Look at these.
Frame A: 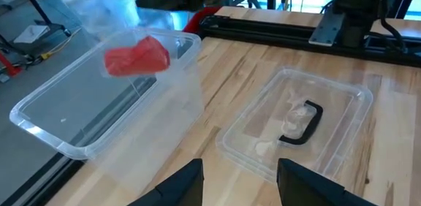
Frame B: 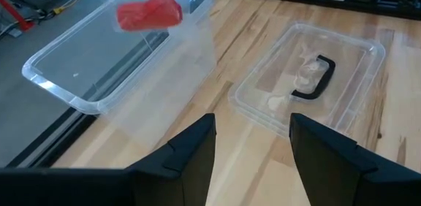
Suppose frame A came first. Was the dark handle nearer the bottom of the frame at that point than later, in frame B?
Yes.
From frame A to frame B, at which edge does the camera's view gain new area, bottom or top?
Bottom.
